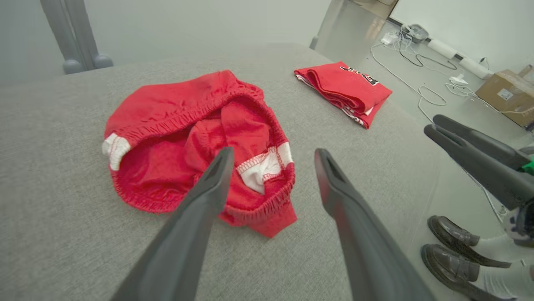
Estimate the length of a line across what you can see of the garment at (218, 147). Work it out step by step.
True span ≈ 16.4 cm
Edges: (106, 124), (293, 163)
Span in pixels = √((293 - 106)² + (163 - 124)²) = 191 px
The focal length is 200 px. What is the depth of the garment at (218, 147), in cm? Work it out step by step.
Distance = focal length · true span / span in pixels = 200 · 16.4 / 191 = 17.2 cm
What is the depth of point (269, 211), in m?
0.159
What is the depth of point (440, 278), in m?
0.574
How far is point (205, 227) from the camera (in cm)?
7.2
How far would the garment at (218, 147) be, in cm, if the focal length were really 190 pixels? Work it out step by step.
Distance = focal length · true span / span in pixels = 190 · 16.4 / 191 = 16.3 cm
